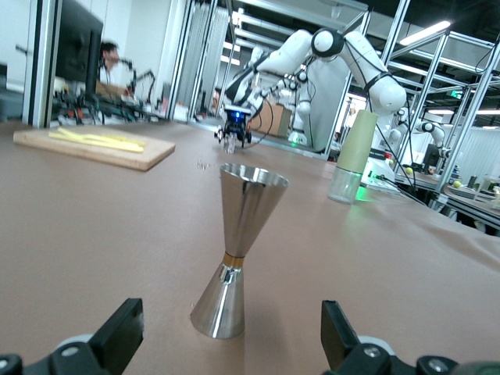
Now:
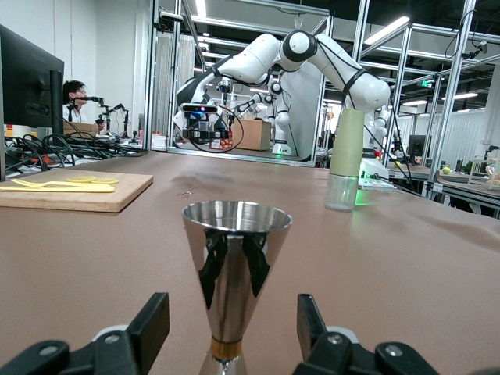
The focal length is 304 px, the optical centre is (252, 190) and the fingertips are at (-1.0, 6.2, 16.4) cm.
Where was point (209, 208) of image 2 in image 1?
[236, 169]
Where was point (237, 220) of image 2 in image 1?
[254, 177]
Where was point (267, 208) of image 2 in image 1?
[274, 175]
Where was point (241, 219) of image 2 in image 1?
[256, 177]
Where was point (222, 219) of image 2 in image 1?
[243, 175]
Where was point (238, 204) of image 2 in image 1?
[255, 169]
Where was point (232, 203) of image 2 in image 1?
[251, 168]
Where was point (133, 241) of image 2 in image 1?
[158, 195]
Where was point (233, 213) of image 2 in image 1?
[251, 174]
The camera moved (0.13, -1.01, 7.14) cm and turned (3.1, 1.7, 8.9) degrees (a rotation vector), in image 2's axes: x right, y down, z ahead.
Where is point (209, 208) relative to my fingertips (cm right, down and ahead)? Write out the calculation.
In image 1: (236, 169)
Lens distortion: small, but the shift is too small to rely on once the turn is undone
Depth by eye ≈ 14.5 cm
Right of the camera = (x − centre x) × depth ÷ focal length = (209 − 252) × 14.5 ÷ 304 = -2.1 cm
Down from the camera = (y − centre y) × depth ÷ focal length = (208 − 190) × 14.5 ÷ 304 = 0.9 cm
From the fingertips = (right, down, depth) − fingertips = (-2.1, 0.9, 14.5) − (-1.0, 6.2, 16.4) = (-1.1, -5.3, -1.9) cm
Between the fingers? no
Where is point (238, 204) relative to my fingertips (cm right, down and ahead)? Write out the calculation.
In image 1: (255, 169)
Lens distortion: small
Corrected for the turn = (255, 169) rotated by (-3.1, -1.7, -8.9) degrees = (244, 186)
Parallax in y = 186 − 204 = -18 px
Pixels from centre = 186 − 190 = -4 px
Depth = (focal length × move down − pixels from centre × move ahead) ÷ parallax = (304 × (-1.01) − (-4) × 7.14) ÷ (-18) = (-307.04 − (-28.56)) ÷ (-18) = -278.48 ÷ (-18) = 15.5 cm
Right of the camera = (x − centre x) × depth ÷ focal length = (238 − 252) × 15.5 ÷ 304 = -0.7 cm
Down from the camera = (y − centre y) × depth ÷ focal length = (204 − 190) × 15.5 ÷ 304 = 0.7 cm
From the fingertips = (right, down, depth) − fingertips = (-0.7, 0.7, 15.5) − (-1.0, 6.2, 16.4) = (0.3, -5.5, -0.9) cm
Between the fingers? no
